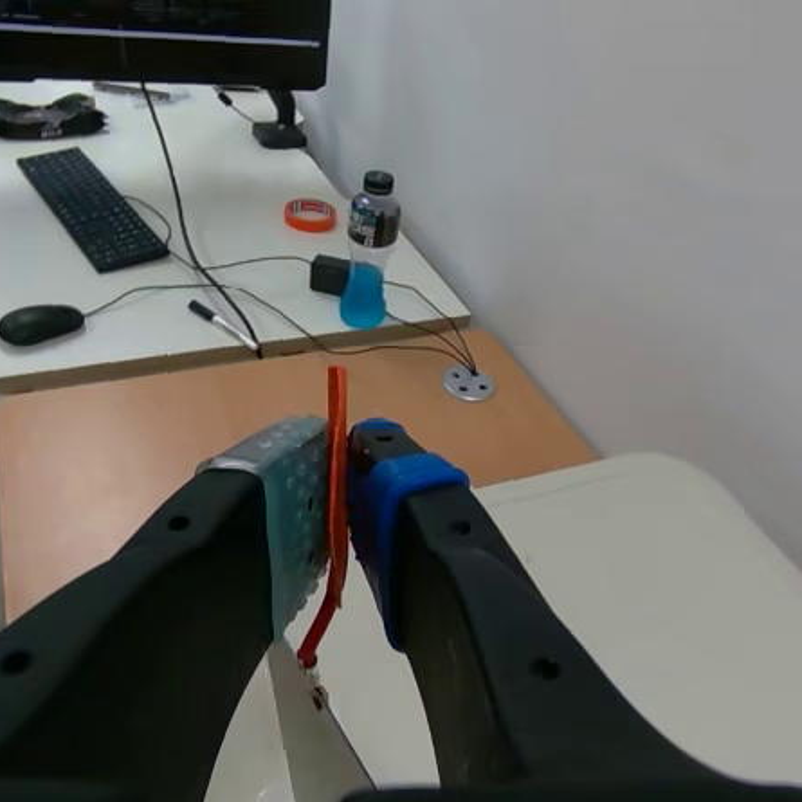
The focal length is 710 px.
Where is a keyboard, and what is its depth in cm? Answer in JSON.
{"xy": [112, 235], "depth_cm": 111.5}
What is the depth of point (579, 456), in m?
0.927
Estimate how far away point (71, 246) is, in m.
1.098
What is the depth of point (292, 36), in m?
1.223
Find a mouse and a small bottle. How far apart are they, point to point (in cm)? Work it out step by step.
Mouse: pixel (27, 325), depth ≈ 90.5 cm
Small bottle: pixel (375, 215), depth ≈ 93.3 cm
Offset across the image ≈ 47.3 cm
Depth offset = 93.3 - 90.5 = 2.8 cm
Distance = sqrt(offset across the image^2 + depth offset^2) = sqrt(47.3^2 + 2.8^2) = 47.4 cm
